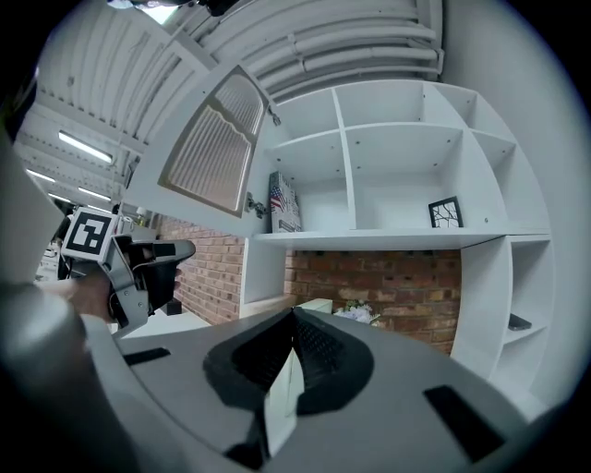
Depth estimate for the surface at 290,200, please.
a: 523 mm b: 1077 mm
a
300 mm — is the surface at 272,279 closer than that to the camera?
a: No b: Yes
a
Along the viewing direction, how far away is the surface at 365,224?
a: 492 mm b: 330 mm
a
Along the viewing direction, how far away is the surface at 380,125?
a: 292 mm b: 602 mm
a
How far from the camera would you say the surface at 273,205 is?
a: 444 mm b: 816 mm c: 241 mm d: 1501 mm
a
